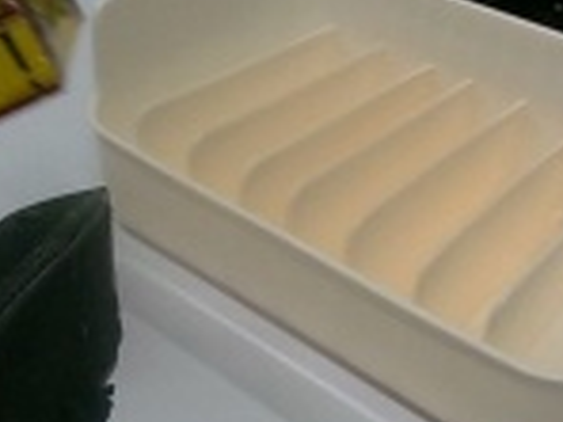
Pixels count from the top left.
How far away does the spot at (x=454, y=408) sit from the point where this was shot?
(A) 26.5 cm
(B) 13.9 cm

A

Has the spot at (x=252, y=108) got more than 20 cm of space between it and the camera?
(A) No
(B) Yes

B

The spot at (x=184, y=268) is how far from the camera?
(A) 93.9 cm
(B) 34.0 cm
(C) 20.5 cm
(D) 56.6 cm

B

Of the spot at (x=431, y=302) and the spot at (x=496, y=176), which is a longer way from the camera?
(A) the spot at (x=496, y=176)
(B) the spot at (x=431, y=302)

A

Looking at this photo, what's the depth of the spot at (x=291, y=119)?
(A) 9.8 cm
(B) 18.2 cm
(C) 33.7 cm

C

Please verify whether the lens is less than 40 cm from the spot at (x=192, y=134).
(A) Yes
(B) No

A

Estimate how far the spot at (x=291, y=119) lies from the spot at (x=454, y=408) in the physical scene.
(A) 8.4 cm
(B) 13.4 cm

B

